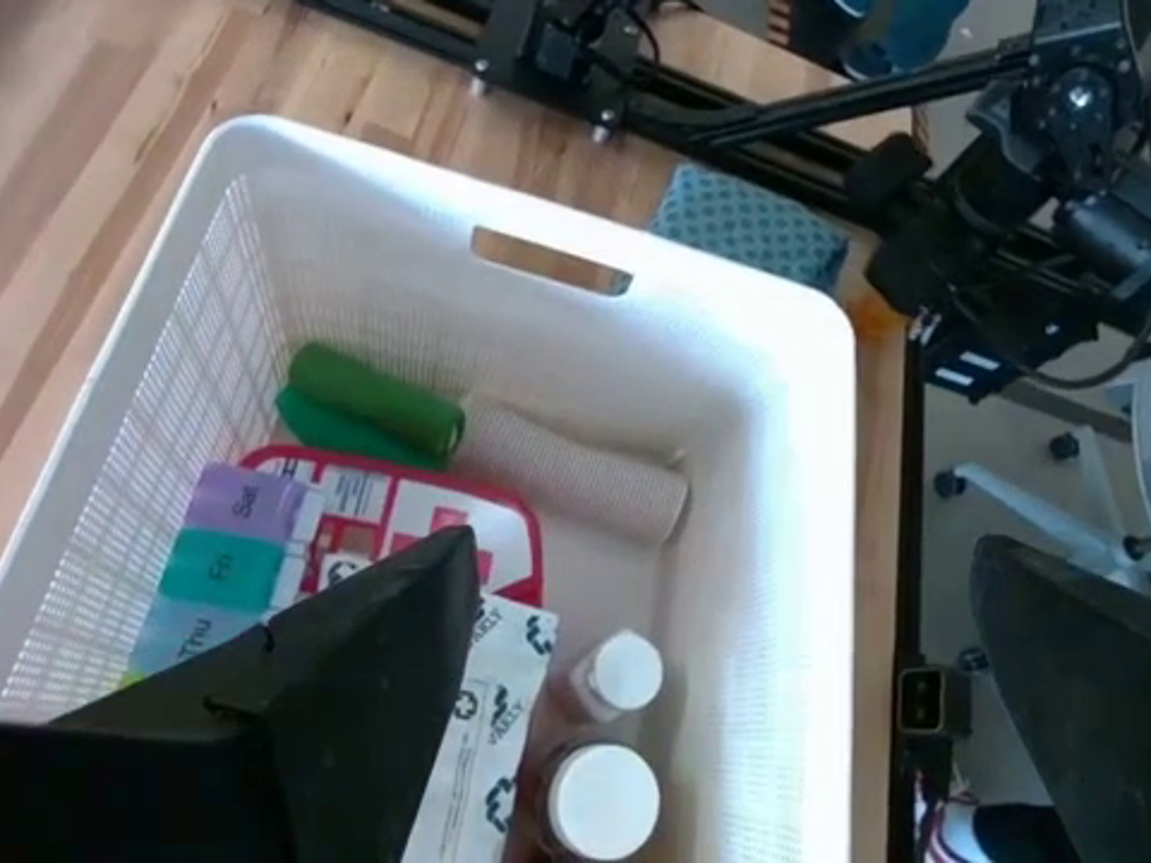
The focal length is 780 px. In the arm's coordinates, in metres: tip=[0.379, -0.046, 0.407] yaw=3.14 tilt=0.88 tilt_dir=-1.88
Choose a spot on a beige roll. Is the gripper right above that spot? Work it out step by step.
Beige roll: at (579, 468)
Going straight down, the gripper lands at: (478, 754)
Error right in the image ≈ 0.053 m
Error up in the image ≈ 0.178 m
Image right, in the arm's axes = (cos(yaw), sin(yaw)) = (cos(3.14), sin(3.14)) = (-1.000, 0.002)
Image up, in the arm's axes = (-sin(yaw), cos(yaw)) = (-0.002, -1.000)
Move = error right × image right + error up × image up = 0.053 × (-1.000, 0.002) + 0.178 × (-0.002, -1.000) = (-0.053, -0.178) m
Goal = tip + move = (0.379, -0.046) + (-0.053, -0.178) = (0.326, -0.224) m
Length of the move = √((-0.053)² + (-0.178)²) = 0.186 m
Lined up (within 0.02 m)? 0.186 ≥ 0.02, so no
